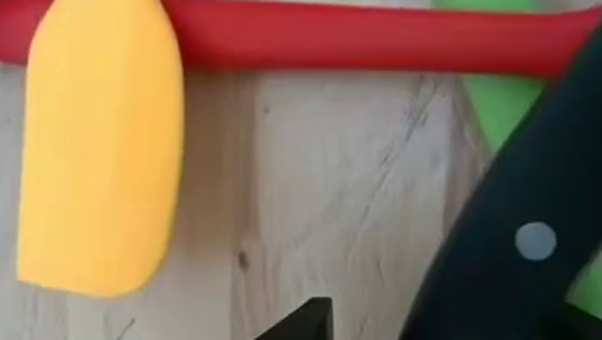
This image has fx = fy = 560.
Query: What's the range from the camera to the yellow spatula located at (100, 100), in millimetres? Digits only.
Result: 111
Query: Is it the case that the red utensil located at (338, 36) lies farther from the camera than the black-handled knife located at (559, 194)?
Result: yes
Query: camera to the green spatula located at (482, 6) longer than camera to the point at (534, 251)?
Result: yes
Query: Find the depth of the point at (383, 11). (Unit: millimetres) Digits only.
Result: 97
